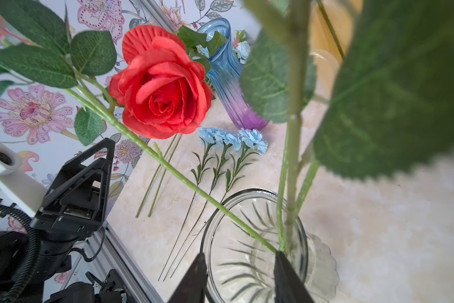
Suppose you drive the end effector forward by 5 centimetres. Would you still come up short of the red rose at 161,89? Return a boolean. true
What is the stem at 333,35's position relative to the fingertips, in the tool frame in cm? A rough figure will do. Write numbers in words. eleven centimetres to the right / eleven centimetres up / twenty centimetres forward
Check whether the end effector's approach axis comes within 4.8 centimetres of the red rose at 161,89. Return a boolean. false
